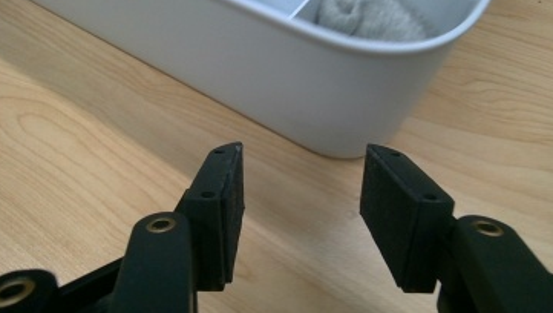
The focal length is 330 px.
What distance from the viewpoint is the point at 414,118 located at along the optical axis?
7.02 inches

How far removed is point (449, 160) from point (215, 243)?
0.139 m

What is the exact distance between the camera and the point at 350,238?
0.147 m

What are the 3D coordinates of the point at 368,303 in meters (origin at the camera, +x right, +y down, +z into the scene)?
(0.037, 0.060, 0.135)

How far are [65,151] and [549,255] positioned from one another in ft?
0.763

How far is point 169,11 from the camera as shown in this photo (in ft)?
0.462

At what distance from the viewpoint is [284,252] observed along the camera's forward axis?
145 mm

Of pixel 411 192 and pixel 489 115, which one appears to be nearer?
pixel 411 192

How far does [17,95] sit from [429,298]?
0.234 m

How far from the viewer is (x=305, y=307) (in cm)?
13.4

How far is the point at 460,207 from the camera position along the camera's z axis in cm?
15.4

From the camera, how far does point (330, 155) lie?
0.544 ft

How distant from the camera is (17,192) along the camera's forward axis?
0.522 feet

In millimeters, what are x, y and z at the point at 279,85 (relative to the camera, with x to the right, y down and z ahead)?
(1, -29, 137)

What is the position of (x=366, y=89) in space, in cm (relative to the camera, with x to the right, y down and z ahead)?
(3.2, -2.4, 11.9)

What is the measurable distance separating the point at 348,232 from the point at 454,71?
0.120 m

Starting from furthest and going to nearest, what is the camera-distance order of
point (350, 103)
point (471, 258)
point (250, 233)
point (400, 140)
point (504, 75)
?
point (504, 75), point (400, 140), point (250, 233), point (350, 103), point (471, 258)

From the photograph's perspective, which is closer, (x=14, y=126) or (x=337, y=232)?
(x=337, y=232)

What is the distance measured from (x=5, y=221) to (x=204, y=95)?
4.38 inches

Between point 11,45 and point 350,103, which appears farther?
point 11,45

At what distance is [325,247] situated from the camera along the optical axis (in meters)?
0.145

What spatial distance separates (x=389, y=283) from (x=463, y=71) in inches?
5.24

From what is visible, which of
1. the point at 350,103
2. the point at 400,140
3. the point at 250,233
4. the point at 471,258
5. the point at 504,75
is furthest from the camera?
the point at 504,75
